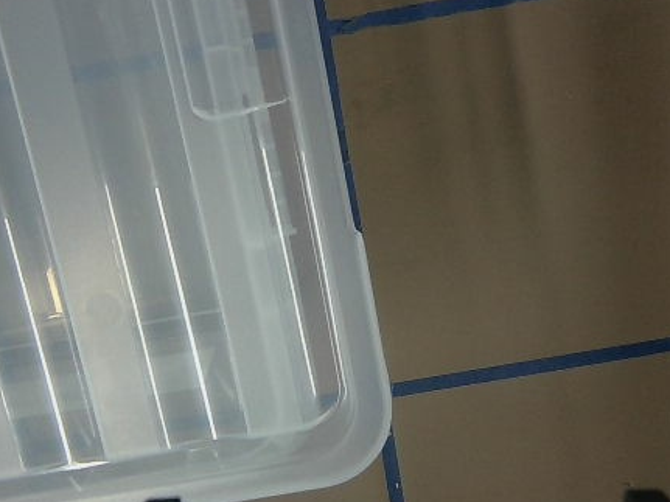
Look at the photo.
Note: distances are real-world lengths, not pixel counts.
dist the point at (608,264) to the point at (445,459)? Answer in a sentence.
From the point at (608,264) to the point at (445,459) it is 171 millimeters.
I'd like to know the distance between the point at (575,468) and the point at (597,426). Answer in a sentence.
The 3D distance between the point at (575,468) and the point at (597,426) comes to 33 millimeters.
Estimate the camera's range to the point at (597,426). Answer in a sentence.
The z-distance from the camera to the point at (597,426) is 491 millimeters.
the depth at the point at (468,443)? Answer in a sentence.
From where the picture was taken, the point at (468,443) is about 494 millimeters away.
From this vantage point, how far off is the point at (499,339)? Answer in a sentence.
From where the picture was taken, the point at (499,339) is about 481 millimeters away.
